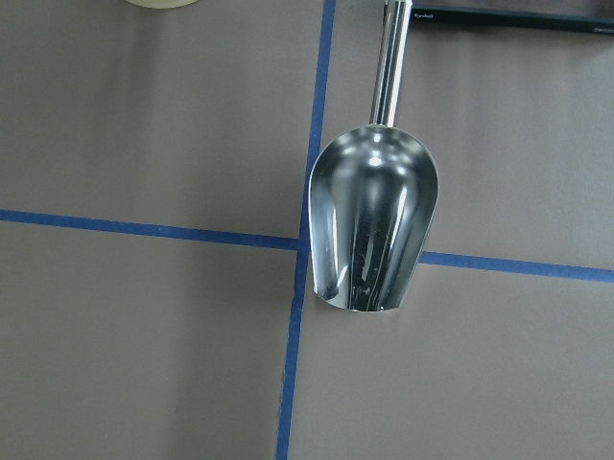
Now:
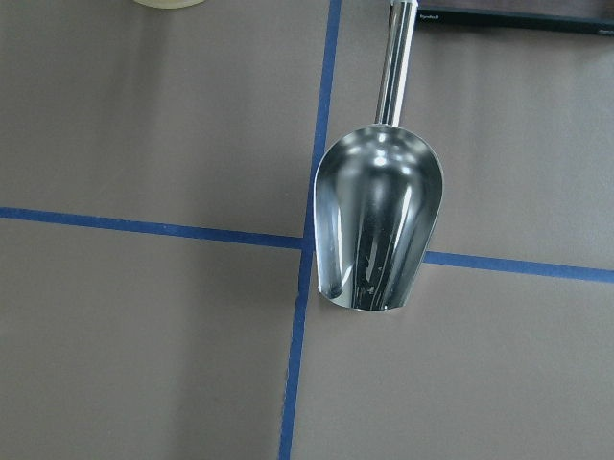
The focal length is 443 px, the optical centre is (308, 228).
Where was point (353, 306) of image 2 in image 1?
[349, 306]
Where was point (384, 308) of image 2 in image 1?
[380, 308]
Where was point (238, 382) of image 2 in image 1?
[234, 384]
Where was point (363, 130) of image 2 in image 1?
[357, 131]
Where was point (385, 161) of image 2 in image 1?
[380, 161]
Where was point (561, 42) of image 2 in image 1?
[557, 41]
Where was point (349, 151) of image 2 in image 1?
[344, 152]
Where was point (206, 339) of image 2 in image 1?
[202, 341]
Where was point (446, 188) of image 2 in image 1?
[442, 188]
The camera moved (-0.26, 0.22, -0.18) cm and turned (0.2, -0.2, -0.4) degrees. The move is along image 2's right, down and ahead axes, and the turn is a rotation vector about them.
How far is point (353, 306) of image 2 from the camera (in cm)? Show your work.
In image 1: (349, 306)
Lens distortion: small
Corrected for the turn = (349, 306) rotated by (-0.2, 0.2, 0.4) degrees = (350, 308)
Parallax in x = 350 - 353 = -3 px, too small to triangulate
Estimated depth ~ 36.1 cm
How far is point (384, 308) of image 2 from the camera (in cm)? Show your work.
In image 1: (380, 308)
Lens distortion: small
Corrected for the turn = (380, 308) rotated by (-0.2, 0.2, 0.4) degrees = (381, 310)
Parallax in x = 381 - 384 = -3 px, too small to triangulate
Estimated depth ~ 35.3 cm
